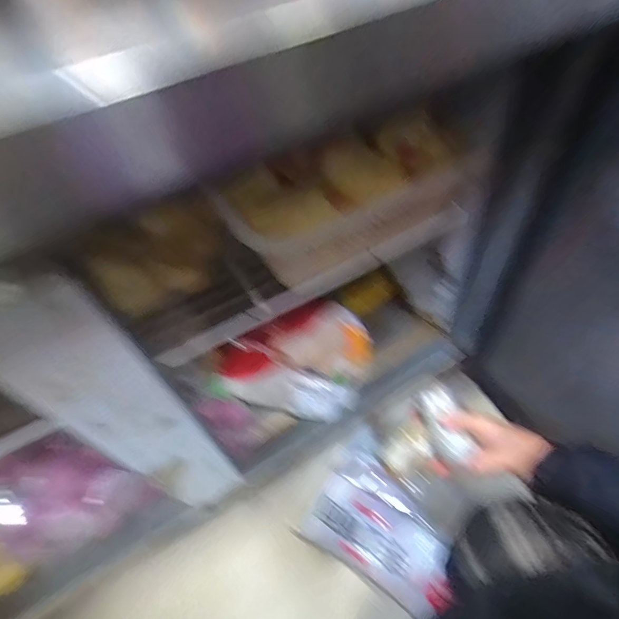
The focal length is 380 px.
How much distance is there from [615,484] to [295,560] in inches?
22.11

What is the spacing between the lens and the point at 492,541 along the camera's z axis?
374mm

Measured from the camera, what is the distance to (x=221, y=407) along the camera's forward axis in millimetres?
668

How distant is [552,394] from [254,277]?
2.079 feet

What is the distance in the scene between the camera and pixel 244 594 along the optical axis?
72.4 centimetres

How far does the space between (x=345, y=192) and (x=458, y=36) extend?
0.571 ft

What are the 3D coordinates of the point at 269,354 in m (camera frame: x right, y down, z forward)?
(-0.075, 0.083, 0.706)

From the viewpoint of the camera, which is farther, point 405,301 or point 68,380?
point 405,301

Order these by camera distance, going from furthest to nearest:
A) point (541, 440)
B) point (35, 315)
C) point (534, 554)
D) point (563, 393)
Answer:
point (563, 393)
point (541, 440)
point (534, 554)
point (35, 315)

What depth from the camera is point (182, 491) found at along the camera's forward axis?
0.559 metres

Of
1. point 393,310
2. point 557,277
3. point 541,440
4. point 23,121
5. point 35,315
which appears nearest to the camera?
point 35,315

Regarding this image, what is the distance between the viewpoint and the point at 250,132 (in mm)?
467

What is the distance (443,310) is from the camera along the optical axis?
776 millimetres

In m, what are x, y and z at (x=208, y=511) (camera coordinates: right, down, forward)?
(-0.172, 0.345, 0.647)

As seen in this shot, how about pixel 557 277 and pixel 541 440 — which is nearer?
pixel 541 440

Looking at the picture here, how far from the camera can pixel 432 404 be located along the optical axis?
1.697 feet

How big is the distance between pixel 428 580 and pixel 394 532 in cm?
8.4

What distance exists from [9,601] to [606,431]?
108.1 cm

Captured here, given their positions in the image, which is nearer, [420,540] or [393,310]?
[420,540]

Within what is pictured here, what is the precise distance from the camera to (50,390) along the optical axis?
1.003ft

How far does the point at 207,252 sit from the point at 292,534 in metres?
0.578

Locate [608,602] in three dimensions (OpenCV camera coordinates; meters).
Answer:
(0.257, 0.252, 0.326)

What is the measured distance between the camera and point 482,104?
395 mm
